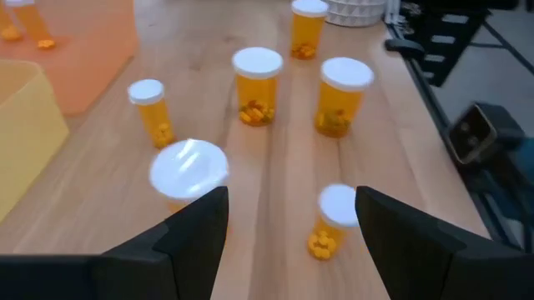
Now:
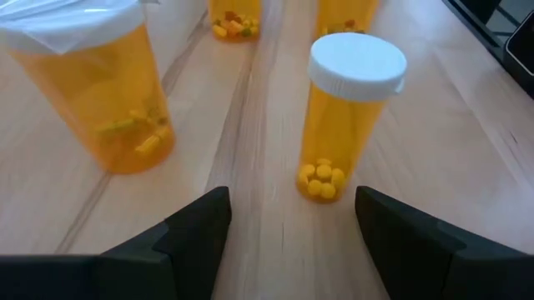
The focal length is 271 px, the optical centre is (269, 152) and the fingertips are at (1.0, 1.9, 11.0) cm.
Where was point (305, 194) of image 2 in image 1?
[313, 255]
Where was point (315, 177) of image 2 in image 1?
[318, 245]
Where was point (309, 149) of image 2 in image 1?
[315, 225]
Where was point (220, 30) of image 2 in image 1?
[246, 116]
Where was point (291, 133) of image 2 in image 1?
[302, 209]
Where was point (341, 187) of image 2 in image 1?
[333, 251]
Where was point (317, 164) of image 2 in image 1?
[319, 235]
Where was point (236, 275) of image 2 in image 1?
out of view
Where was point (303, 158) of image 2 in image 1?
[311, 230]
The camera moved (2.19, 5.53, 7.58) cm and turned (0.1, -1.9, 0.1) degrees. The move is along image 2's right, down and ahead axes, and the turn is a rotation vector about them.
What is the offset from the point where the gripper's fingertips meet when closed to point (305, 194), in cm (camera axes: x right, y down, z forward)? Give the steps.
Match in image 1: (313, 255)
Lens distortion: small
Corrected for the turn = (313, 255) rotated by (-0.1, 1.9, -0.1) degrees = (322, 256)
Disparity in y = 256 - 194 = 62 px
Pixels from centre = 256 - 152 = 104 px
Depth = (focal length * move down - pixels from centre * move ahead) / disparity = (271 * 5.53 - 104 * 7.58) / 62 = (1498.63 - 788.32) / 62 = 710.31 / 62 = 11.5 cm
Right of the camera = (x - centre x) * depth / focal length = (305 - 269) * 11.5 / 271 = 1.5 cm
Down from the camera = (y - centre y) * depth / focal length = (194 - 152) * 11.5 / 271 = 1.8 cm
Offset = (right, down, depth) - fingertips = (1.5, 1.8, 11.5) - (1.0, 1.9, 11.0) = (0.5, -0.1, 0.5) cm
Between the fingers? maybe
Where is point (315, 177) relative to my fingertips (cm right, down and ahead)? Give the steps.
Match in image 1: (318, 245)
Lens distortion: small
Corrected for the turn = (318, 245) rotated by (-0.1, 1.9, -0.1) degrees = (328, 246)
Disparity in y = 246 - 177 = 69 px
Pixels from centre = 246 - 152 = 94 px
Depth = (focal length * move down - pixels from centre * move ahead) / disparity = (271 * 5.53 - 94 * 7.58) / 69 = (1498.63 - 712.52) / 69 = 786.11 / 69 = 11.4 cm
Right of the camera = (x - centre x) * depth / focal length = (315 - 269) * 11.4 / 271 = 1.9 cm
Down from the camera = (y - centre y) * depth / focal length = (177 - 152) * 11.4 / 271 = 1.1 cm
Offset = (right, down, depth) - fingertips = (1.9, 1.1, 11.4) - (1.0, 1.9, 11.0) = (0.9, -0.8, 0.4) cm
Between the fingers? maybe
